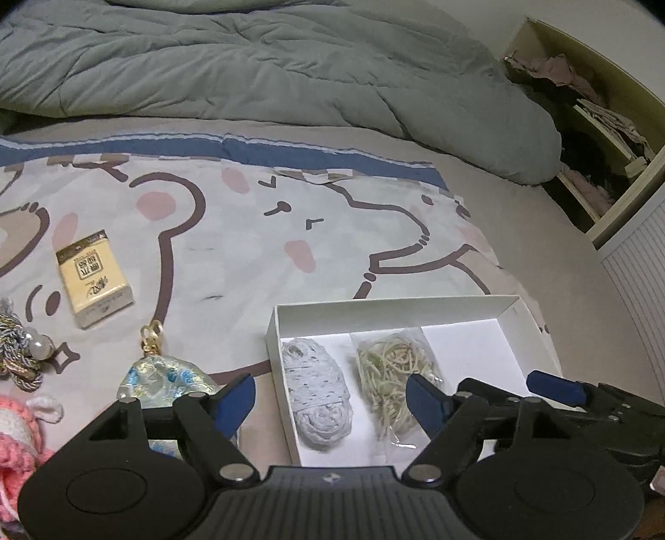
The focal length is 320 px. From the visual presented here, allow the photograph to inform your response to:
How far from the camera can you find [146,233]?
27.6 cm

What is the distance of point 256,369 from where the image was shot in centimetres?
24.2

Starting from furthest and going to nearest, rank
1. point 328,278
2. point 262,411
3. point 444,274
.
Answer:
1. point 444,274
2. point 328,278
3. point 262,411

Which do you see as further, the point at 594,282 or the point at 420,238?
the point at 594,282

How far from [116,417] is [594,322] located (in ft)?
2.740

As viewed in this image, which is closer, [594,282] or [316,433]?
[316,433]

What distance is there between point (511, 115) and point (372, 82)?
53.5cm

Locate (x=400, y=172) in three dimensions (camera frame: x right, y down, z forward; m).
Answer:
(0.119, -0.173, 0.536)

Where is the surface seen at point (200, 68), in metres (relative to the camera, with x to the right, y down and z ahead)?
(-0.223, -0.356, 0.436)

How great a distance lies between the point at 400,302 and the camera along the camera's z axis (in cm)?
28.2

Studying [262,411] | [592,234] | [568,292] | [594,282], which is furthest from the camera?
[592,234]

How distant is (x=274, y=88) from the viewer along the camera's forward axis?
51.1cm

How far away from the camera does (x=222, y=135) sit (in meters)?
0.446

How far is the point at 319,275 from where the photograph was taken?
327mm

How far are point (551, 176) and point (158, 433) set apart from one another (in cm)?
122.6

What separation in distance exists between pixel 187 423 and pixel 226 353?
0.171m

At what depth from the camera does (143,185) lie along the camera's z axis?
1.008 feet

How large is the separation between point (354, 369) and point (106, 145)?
16.67 inches

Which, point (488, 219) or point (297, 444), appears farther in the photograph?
point (488, 219)

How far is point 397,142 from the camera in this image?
65.5cm

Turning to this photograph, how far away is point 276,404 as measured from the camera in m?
0.228

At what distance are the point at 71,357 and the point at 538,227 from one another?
36.45 inches

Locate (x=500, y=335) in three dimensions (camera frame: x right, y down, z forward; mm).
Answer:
(220, 81, 369)
